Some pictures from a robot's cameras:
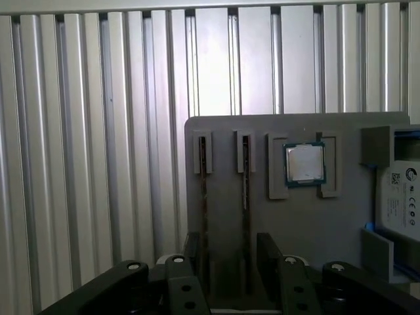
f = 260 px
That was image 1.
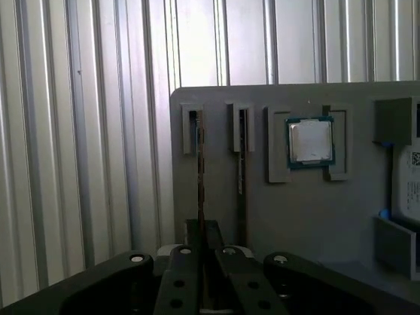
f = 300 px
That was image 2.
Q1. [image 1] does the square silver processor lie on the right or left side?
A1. right

